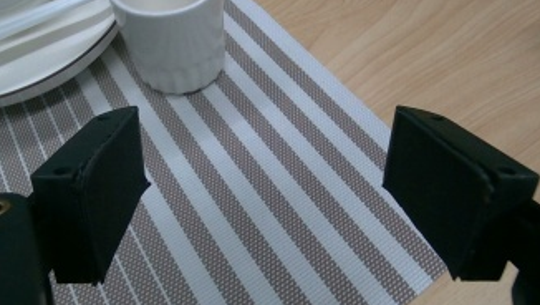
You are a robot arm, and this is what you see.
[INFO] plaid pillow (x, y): not found
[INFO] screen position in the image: can't see any screen
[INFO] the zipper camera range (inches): zipper not visible
[INFO] small white ribbed cup in frame: yes
